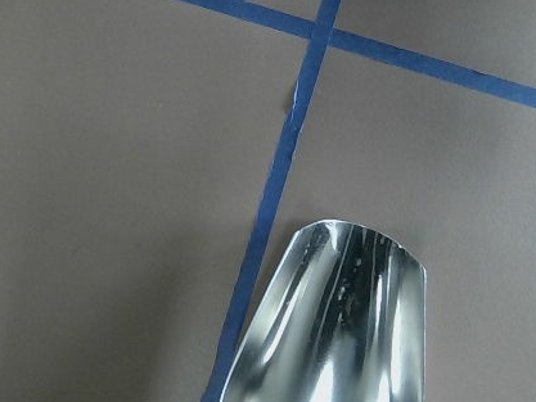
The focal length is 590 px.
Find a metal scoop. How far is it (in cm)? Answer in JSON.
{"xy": [327, 382], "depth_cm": 30.1}
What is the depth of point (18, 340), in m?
0.319
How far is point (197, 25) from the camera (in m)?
0.320
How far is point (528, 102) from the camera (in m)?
0.324
